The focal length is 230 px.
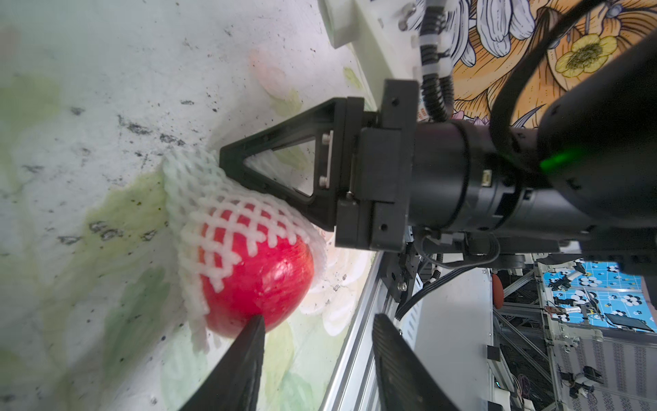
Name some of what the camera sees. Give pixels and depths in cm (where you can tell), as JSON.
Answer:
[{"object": "red apple", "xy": [256, 277], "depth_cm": 9.2}, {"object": "white foam net", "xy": [220, 214]}]

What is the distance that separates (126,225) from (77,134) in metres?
0.045

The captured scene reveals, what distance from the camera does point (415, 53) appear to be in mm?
126

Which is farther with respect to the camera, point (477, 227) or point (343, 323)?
point (343, 323)

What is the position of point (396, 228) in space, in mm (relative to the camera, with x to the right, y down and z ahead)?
(29, 11, 89)

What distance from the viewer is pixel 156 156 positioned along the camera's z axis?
12.9 centimetres

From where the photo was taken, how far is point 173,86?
140 millimetres

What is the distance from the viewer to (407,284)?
287 mm

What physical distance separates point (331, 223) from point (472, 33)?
19.44 inches

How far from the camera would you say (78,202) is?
10.3 cm

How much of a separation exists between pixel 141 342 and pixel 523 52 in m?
0.606

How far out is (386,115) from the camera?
0.086 metres

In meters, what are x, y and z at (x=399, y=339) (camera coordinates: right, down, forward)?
(0.026, 0.044, 0.077)

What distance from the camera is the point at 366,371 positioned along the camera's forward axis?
22.7cm

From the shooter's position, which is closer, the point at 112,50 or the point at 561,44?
the point at 112,50

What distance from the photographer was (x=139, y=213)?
0.389 feet

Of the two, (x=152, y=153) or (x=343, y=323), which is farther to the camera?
(x=343, y=323)

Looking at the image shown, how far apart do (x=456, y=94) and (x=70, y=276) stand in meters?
0.593
